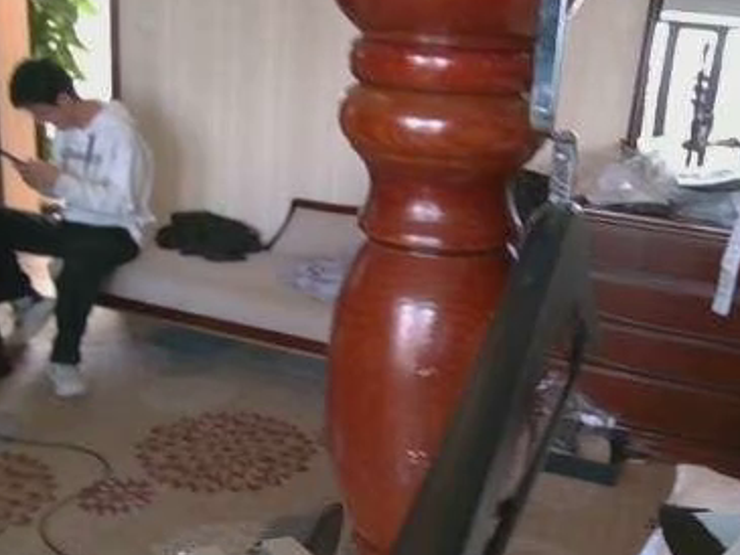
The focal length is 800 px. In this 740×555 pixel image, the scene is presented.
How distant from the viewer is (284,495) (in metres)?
2.47

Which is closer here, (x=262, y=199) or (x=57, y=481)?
(x=57, y=481)

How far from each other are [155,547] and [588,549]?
1.23 m

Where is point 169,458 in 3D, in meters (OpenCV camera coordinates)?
(-0.645, 0.592, 2.633)

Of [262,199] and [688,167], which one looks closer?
[688,167]

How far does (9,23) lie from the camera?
434.1cm

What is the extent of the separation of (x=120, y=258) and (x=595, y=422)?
1959 millimetres

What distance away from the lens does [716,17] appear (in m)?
2.90

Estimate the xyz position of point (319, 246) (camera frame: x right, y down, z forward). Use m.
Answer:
(-0.213, -0.132, 3.566)

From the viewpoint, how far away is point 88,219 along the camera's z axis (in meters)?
3.23

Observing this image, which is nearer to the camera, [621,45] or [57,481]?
[57,481]

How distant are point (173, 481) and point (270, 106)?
1875 millimetres

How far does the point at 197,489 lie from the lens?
2464 millimetres

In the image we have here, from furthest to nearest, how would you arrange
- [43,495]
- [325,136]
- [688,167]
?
1. [325,136]
2. [688,167]
3. [43,495]

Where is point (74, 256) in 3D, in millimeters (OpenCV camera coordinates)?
(-1102, -73, 3147)

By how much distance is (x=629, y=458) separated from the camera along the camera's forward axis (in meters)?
2.85

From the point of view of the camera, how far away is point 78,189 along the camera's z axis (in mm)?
3207

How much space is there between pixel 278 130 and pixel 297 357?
103.7 centimetres

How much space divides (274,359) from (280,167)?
2.937ft

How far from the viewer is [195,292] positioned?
3203 millimetres

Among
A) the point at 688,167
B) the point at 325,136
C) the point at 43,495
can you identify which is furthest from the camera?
the point at 325,136

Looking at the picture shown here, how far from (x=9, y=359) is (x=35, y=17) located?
194.8cm

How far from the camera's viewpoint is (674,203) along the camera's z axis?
2758 mm
